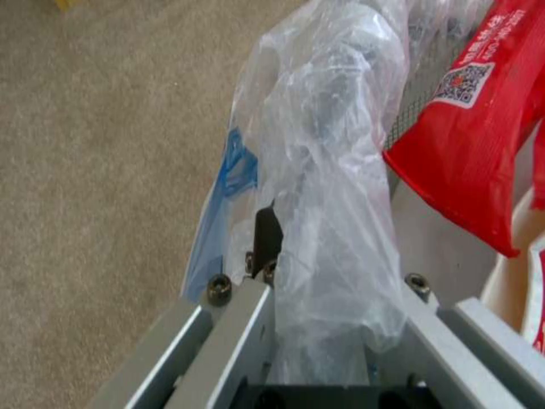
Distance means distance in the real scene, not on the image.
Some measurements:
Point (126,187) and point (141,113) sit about 10.1 cm from each other.
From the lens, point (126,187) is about 40.4 cm away.
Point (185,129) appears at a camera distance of 44.8 cm.
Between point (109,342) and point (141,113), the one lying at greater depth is point (141,113).
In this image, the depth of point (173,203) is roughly 40.4 cm.
